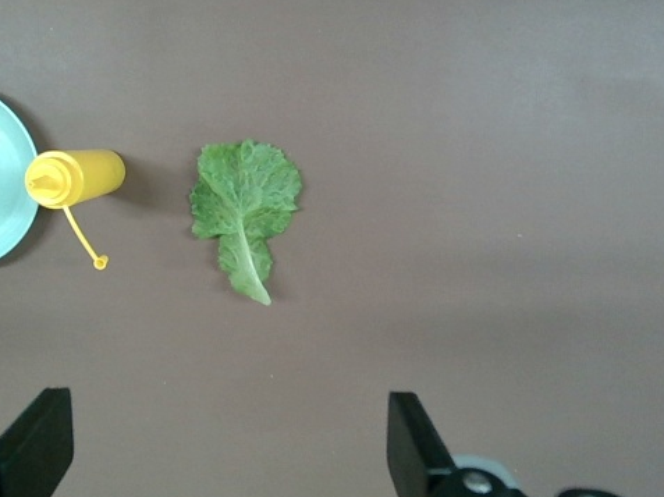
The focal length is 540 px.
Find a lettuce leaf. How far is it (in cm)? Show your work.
Position in the image: (247, 188)
Opposite edges: (223, 269), (259, 143)
Apparent size = sqrt((259 - 223)**2 + (269 - 143)**2) = 131 px
Real size ~ 13.9 cm
Distance = focal length * real size / apparent size = 540 * 13.9 / 131 = 57.3 cm
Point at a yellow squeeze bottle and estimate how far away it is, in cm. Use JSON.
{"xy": [64, 178], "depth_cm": 42.7}
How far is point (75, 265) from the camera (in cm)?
59.2
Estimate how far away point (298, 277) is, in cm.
59.3
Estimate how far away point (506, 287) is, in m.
0.594
